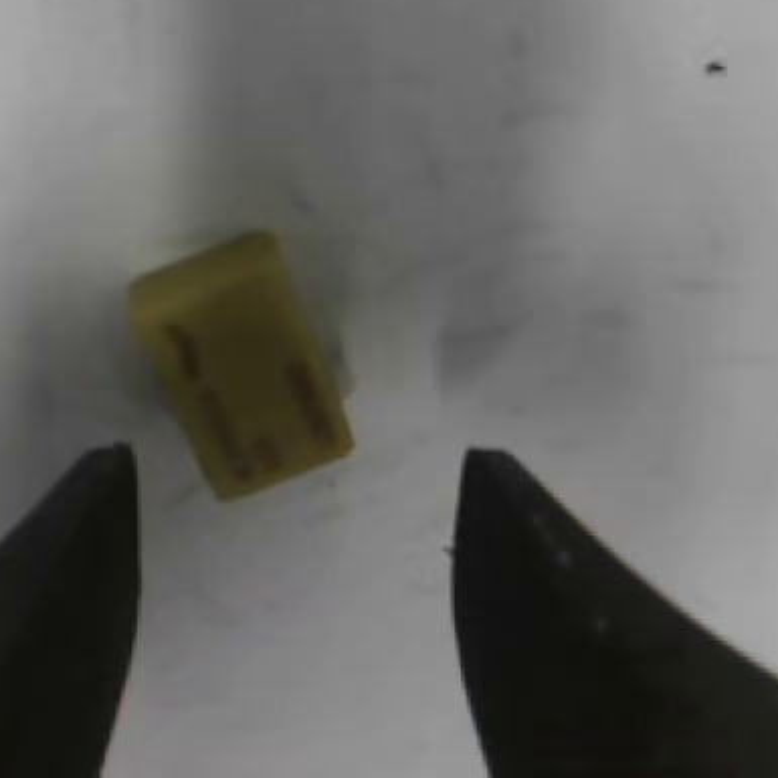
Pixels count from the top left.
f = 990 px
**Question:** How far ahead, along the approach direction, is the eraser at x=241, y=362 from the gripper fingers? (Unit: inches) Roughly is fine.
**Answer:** about 1 in

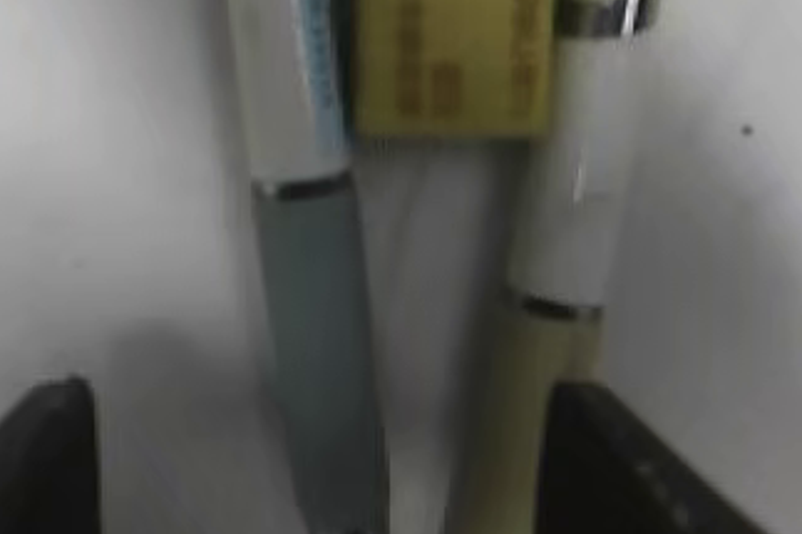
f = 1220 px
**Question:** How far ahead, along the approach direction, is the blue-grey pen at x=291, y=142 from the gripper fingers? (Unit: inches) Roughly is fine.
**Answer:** about 1 in

